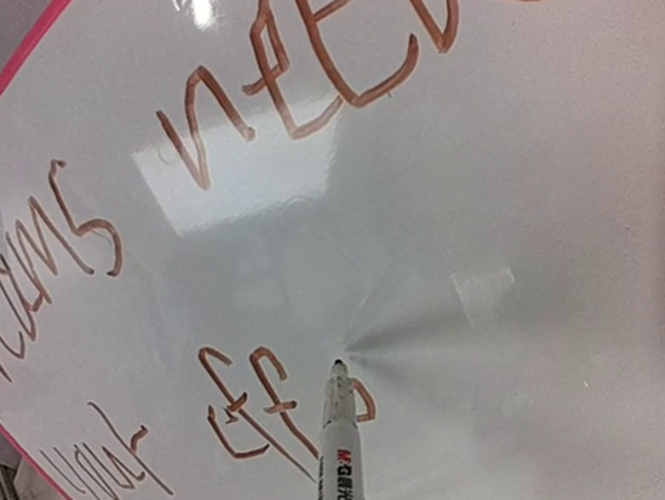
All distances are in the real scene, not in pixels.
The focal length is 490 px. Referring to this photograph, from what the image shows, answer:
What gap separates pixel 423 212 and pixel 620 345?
0.237ft

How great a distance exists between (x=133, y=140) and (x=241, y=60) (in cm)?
4.3

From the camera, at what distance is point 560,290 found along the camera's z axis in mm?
126

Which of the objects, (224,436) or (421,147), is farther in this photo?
(224,436)

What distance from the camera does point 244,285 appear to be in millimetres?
150

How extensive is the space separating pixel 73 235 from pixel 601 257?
6.69 inches

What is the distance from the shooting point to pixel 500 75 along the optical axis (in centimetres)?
10.7

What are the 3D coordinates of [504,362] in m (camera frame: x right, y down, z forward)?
(0.052, 0.033, 0.139)

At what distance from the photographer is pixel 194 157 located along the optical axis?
0.14m

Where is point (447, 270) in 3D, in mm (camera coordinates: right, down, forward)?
(31, 6, 132)

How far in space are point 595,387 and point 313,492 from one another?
0.12 m

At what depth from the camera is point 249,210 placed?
0.456 ft

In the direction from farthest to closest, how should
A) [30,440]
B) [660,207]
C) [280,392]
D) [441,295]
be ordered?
1. [30,440]
2. [280,392]
3. [441,295]
4. [660,207]

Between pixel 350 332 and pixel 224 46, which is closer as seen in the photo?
pixel 224 46

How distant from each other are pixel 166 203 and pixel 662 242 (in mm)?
144

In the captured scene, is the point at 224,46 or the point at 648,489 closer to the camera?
the point at 224,46

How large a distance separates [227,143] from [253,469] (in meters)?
0.13

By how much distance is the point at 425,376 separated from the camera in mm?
148

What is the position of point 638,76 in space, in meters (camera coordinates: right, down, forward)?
(0.073, -0.043, 0.098)

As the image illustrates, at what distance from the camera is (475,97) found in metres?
0.11

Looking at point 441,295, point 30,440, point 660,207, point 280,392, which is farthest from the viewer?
point 30,440

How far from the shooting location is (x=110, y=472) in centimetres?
22.2

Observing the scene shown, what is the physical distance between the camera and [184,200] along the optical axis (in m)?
0.14
